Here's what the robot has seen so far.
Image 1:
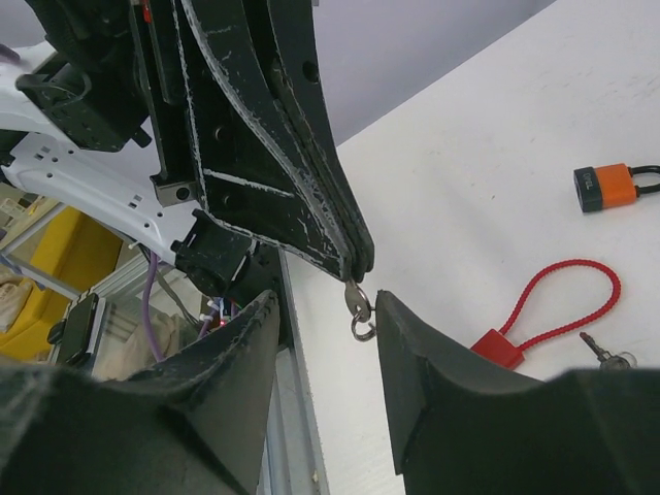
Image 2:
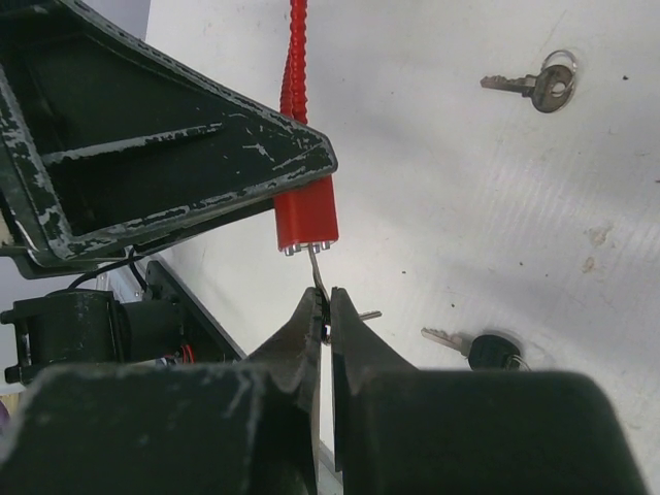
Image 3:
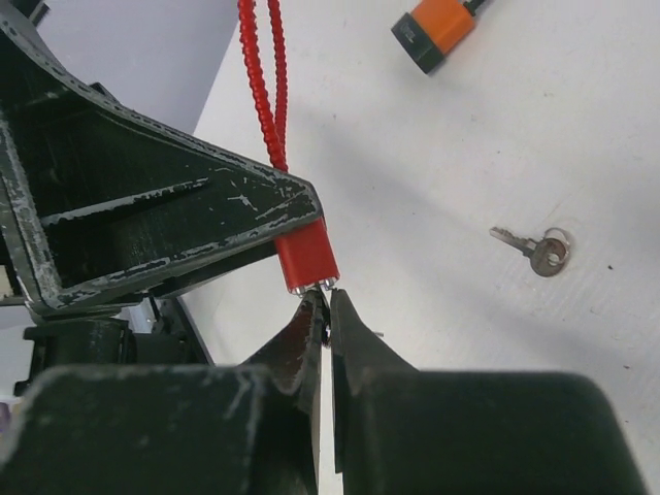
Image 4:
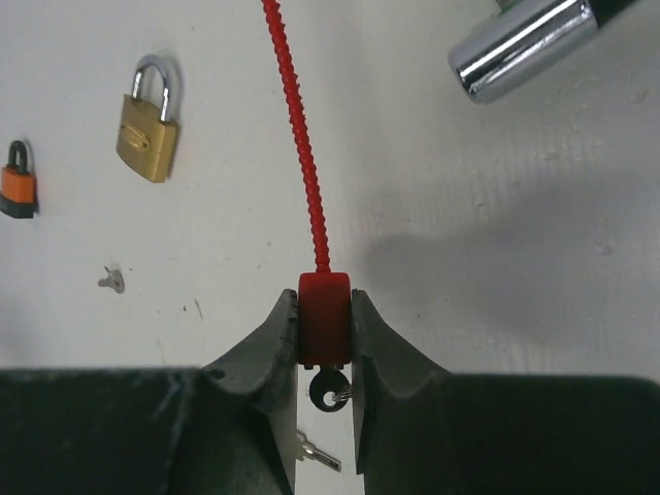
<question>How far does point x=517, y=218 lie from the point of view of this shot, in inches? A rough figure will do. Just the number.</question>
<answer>6</answer>
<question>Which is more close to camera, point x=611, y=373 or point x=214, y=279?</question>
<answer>point x=611, y=373</answer>
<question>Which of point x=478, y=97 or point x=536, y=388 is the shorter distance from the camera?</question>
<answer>point x=536, y=388</answer>
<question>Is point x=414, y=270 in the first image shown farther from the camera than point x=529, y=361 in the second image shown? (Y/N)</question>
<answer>Y.</answer>
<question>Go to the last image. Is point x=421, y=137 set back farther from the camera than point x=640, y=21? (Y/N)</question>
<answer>Y.</answer>
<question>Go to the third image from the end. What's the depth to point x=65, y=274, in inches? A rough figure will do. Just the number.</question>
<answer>5</answer>
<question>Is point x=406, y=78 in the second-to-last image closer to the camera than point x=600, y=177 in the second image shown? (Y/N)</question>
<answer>N.</answer>
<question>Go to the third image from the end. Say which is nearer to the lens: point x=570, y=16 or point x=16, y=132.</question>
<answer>point x=16, y=132</answer>
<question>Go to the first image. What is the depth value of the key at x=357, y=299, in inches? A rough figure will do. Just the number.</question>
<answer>6</answer>
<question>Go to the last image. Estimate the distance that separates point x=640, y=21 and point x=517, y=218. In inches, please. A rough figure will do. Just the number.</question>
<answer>3</answer>
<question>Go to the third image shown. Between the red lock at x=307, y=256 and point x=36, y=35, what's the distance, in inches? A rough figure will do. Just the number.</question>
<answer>5</answer>
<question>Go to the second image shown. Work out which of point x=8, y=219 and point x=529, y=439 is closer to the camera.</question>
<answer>point x=529, y=439</answer>
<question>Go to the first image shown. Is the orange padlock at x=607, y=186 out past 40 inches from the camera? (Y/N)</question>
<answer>N.</answer>
